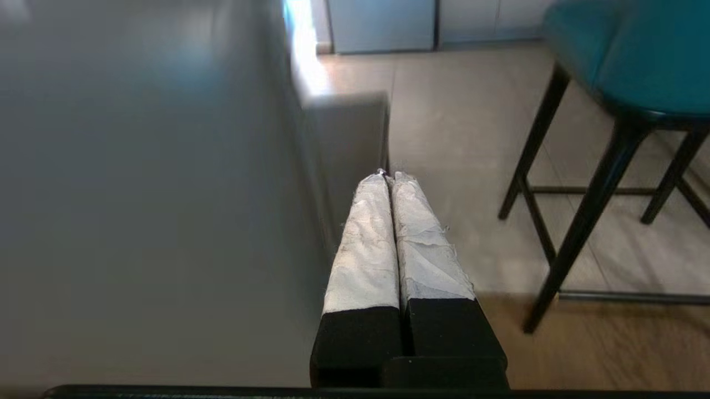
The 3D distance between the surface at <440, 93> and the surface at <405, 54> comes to 2 ft.
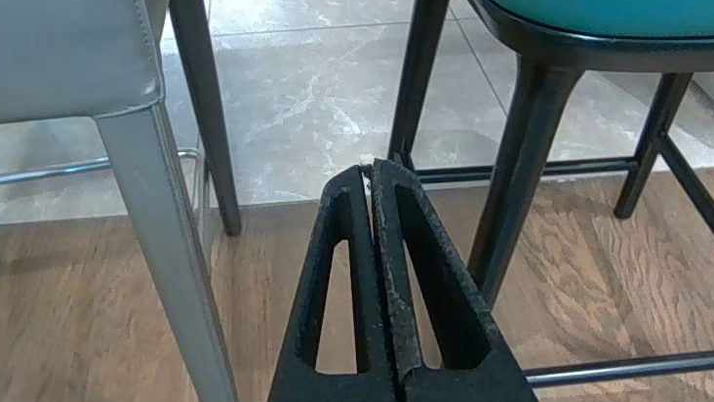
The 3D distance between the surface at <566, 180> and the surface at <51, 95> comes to 3 ft.
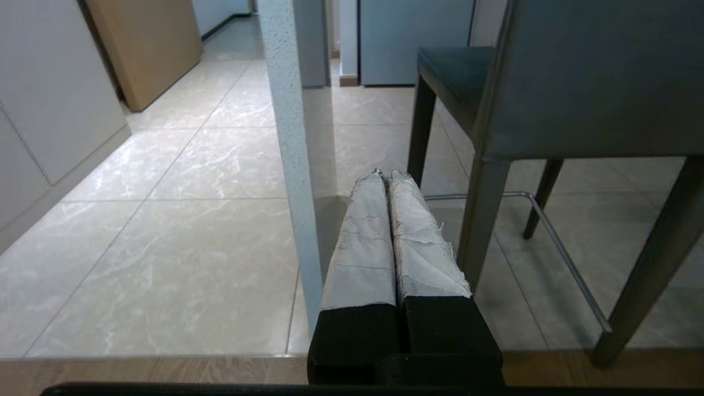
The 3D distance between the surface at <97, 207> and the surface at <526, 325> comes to 5 ft.
